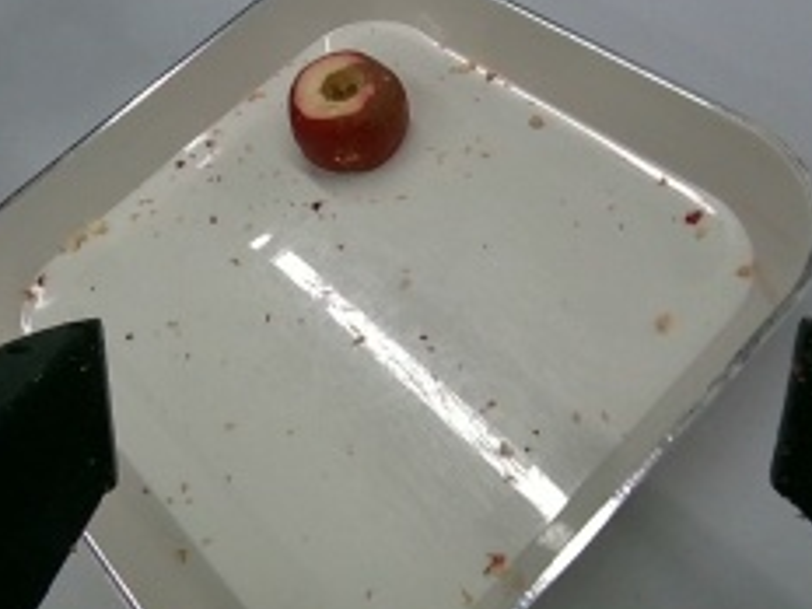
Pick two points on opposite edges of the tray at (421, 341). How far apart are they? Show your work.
Actual size ≈ 15.0 cm
Opposite edges: (109, 573), (598, 48)
Size in pixels = √((598 − 109)² + (573 − 48)²) = 717 px
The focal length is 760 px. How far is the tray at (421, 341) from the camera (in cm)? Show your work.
Depth = focal length × actual size ÷ size in pixels = 760 × 15.0 ÷ 717 = 15.9 cm
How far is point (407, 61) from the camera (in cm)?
20.5
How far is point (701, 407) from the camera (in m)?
0.128
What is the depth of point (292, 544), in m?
0.148
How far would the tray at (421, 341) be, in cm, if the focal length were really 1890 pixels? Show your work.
Depth = focal length × actual size ÷ size in pixels = 1890 × 15.0 ÷ 717 = 39.5 cm
